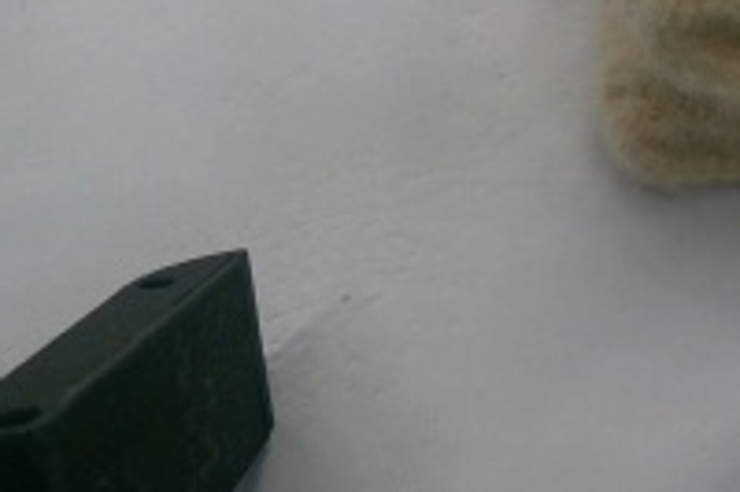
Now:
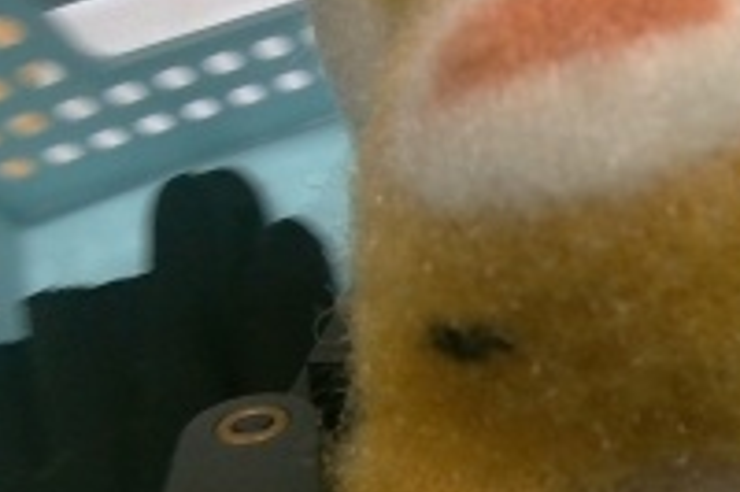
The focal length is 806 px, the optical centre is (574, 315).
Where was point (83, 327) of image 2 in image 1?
out of view
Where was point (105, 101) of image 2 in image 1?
out of view
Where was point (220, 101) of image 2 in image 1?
out of view
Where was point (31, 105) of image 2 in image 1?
out of view
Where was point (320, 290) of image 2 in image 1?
out of view
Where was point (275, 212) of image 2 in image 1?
out of view
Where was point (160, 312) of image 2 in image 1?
out of view
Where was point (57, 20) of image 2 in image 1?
out of view
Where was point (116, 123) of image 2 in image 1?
out of view
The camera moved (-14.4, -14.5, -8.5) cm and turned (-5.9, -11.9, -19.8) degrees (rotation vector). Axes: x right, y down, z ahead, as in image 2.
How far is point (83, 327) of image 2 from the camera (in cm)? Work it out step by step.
In image 1: out of view, so can't triangulate
Estimated depth ≈ 20.8 cm
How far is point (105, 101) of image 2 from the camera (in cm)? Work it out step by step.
In image 1: out of view, so can't triangulate
Estimated depth ≈ 23.6 cm
